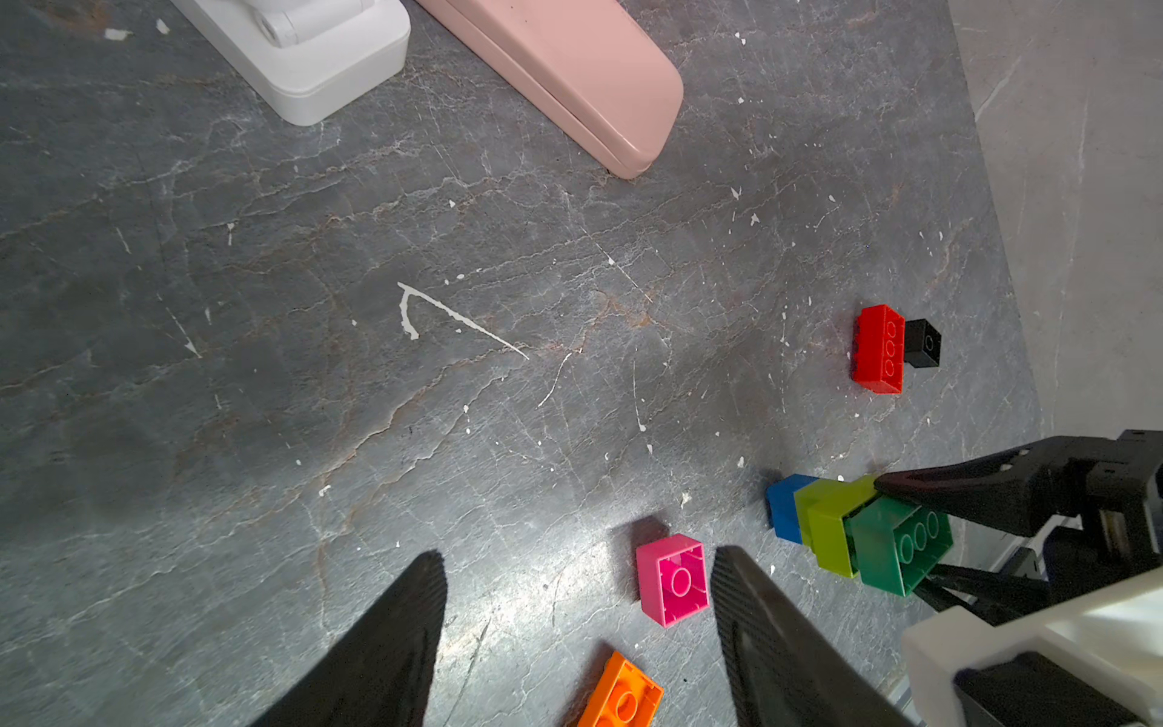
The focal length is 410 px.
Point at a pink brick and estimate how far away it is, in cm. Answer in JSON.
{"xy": [673, 580], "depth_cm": 21.4}
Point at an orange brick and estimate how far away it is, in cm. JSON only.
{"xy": [619, 695], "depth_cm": 19.6}
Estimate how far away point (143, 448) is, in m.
0.139
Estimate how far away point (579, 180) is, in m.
0.234
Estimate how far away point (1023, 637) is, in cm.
11.5
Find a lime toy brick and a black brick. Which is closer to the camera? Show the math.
Lime toy brick: at (837, 525), depth ~ 22.2 cm
Black brick: at (925, 343), depth ~ 36.1 cm
Comparison: 22.2 < 36.1
Closer to the camera: lime toy brick
